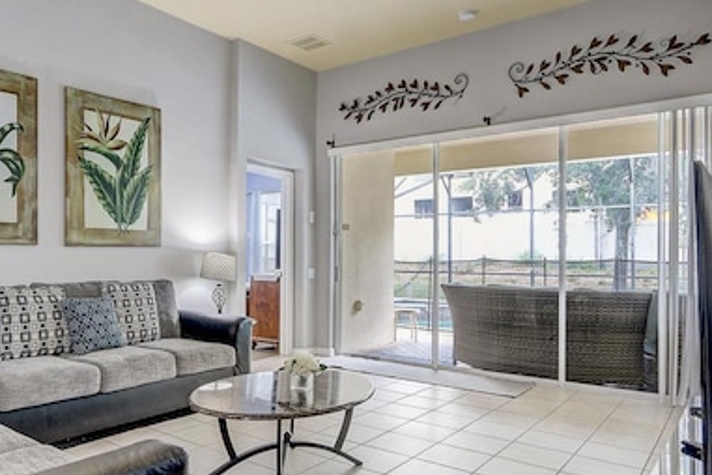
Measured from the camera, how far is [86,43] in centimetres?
427

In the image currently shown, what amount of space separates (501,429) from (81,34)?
13.6 feet

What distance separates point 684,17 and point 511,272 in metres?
2.32

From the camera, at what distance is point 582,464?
3426mm

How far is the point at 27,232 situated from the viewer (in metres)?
3.81

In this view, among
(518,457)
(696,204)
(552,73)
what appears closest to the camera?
(696,204)

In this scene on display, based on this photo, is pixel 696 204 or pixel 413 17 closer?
pixel 696 204

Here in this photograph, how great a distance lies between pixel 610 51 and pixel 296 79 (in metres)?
2.99

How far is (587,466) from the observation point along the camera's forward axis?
11.2 feet

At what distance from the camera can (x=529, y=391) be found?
5.08 metres

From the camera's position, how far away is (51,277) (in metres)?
4.00

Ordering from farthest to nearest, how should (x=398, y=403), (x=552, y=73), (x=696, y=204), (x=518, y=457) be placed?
1. (x=552, y=73)
2. (x=398, y=403)
3. (x=518, y=457)
4. (x=696, y=204)

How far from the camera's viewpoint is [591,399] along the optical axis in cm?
494

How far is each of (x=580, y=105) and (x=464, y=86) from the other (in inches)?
40.8

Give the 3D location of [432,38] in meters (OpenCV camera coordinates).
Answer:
(0.69, -1.91, 5.86)

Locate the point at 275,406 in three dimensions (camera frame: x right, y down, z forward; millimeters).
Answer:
(-376, 775, 2634)

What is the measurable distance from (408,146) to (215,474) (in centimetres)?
407

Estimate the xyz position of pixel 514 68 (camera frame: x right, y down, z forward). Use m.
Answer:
(1.37, -1.50, 5.54)

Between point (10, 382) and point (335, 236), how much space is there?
13.5 feet

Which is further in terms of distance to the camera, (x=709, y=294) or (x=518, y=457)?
(x=518, y=457)

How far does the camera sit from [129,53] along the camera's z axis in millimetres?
4606

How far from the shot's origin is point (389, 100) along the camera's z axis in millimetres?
6228

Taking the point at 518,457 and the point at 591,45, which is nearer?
the point at 518,457
